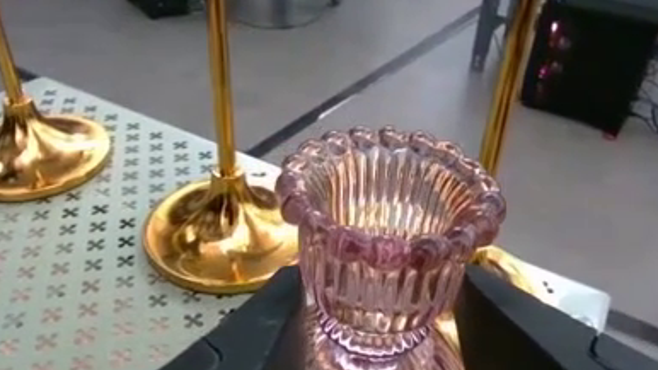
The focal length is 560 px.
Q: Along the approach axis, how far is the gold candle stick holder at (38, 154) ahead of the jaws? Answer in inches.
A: Approximately 5.2 in.
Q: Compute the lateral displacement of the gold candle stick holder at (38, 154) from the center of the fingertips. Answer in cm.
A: It's 14.0 cm to the left.
